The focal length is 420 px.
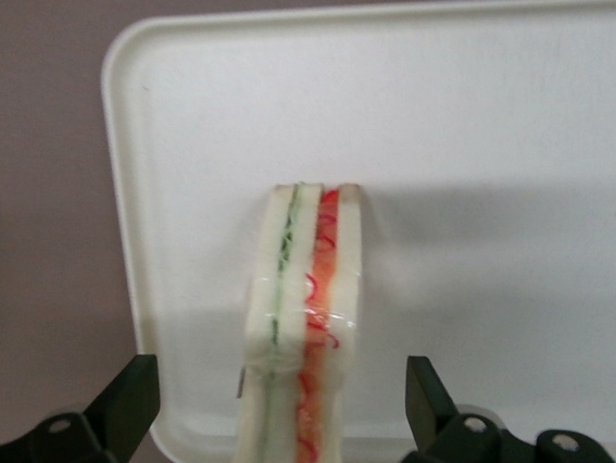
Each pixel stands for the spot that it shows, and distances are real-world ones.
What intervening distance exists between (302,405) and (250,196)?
0.118 metres

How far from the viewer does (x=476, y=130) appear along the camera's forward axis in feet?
0.708

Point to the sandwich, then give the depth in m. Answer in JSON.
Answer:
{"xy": [304, 320], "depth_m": 0.164}

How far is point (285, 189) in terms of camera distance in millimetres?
228

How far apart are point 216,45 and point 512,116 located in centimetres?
15.7

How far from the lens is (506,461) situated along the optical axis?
0.321ft

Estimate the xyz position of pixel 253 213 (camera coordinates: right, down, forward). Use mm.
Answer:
(-30, -10, 237)

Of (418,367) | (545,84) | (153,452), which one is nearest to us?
(418,367)

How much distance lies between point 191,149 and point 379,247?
11.7 centimetres

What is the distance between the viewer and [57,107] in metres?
0.237

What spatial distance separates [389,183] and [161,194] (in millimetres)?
128

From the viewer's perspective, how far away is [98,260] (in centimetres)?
25.6

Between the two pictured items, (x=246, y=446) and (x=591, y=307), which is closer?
(x=246, y=446)

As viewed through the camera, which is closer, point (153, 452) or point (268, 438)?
point (268, 438)

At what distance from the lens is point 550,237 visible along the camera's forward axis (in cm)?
22.5

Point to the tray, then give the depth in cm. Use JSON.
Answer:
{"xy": [510, 123], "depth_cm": 21.4}

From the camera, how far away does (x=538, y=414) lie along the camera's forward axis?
249 millimetres

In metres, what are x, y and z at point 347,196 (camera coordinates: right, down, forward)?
(0.020, -0.018, 0.217)

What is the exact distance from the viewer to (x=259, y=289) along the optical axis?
0.569 feet
